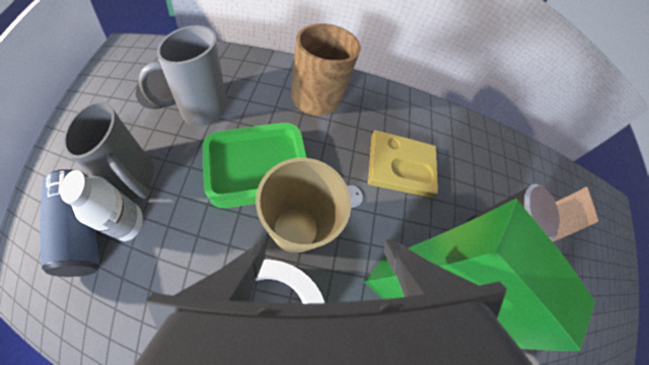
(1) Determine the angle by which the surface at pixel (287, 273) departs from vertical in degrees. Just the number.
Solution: 89
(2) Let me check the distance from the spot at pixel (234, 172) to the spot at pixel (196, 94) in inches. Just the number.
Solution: 4.0
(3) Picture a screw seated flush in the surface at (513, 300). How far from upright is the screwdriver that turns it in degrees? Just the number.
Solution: 90
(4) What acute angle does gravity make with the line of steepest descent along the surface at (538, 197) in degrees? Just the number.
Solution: 90
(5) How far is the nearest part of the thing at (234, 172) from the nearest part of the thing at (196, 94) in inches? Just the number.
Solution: 1.2
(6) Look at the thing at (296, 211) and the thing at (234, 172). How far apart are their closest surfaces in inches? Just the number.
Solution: 0.3
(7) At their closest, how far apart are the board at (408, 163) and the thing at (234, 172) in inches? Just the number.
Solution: 3.0
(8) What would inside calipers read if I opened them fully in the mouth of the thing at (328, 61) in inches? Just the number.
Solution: 2.7
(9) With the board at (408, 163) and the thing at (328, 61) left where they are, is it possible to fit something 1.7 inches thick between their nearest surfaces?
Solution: yes
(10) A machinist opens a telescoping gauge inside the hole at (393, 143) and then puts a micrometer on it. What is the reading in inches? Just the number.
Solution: 0.7
